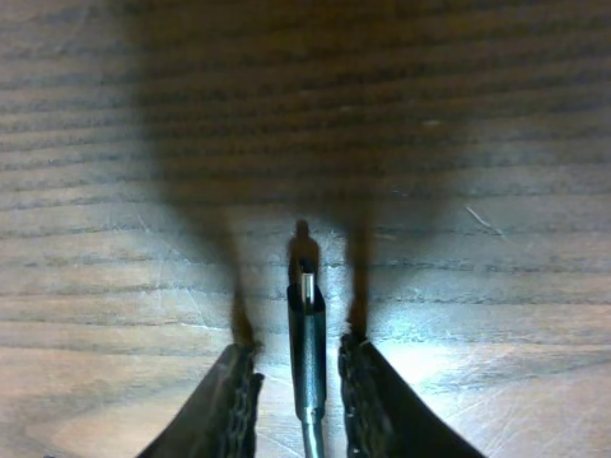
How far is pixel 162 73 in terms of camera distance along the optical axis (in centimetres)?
6.2

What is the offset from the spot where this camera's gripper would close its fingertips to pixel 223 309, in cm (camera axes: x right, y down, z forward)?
(-1.3, -1.7, -0.5)

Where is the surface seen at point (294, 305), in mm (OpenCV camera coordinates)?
(-2, 16, 85)

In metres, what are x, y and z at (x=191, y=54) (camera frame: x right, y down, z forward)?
(-0.017, -0.026, 0.060)

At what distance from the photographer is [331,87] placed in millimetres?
62

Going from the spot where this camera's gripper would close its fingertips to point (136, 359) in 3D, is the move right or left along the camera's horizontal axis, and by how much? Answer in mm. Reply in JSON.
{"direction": "left", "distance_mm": 37}

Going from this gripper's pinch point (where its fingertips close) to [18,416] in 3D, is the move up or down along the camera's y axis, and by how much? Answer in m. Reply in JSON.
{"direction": "down", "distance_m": 0.023}

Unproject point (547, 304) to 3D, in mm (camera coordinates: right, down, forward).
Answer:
(48, 15, 85)

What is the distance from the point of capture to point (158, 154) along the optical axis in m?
0.070

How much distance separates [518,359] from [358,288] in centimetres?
4.1

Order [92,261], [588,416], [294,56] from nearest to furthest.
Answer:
1. [294,56]
2. [92,261]
3. [588,416]

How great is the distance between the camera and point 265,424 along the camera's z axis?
0.115m

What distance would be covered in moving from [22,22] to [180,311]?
0.199 ft

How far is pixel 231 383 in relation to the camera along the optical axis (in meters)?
0.075

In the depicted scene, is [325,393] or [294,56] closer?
[294,56]

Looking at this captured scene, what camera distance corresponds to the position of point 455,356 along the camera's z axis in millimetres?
95

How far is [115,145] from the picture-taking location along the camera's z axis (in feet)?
0.224

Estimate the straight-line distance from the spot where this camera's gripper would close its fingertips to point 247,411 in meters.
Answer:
0.011

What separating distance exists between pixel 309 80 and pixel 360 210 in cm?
2.4

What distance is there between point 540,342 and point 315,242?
0.179 feet

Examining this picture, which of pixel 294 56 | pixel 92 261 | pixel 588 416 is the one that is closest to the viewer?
pixel 294 56

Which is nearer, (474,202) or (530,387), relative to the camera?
(474,202)

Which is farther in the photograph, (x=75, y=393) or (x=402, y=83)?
(x=75, y=393)

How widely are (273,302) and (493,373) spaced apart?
0.054m

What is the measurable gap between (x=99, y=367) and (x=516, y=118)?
108 mm

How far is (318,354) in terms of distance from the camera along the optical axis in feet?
0.296

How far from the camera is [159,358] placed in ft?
0.331
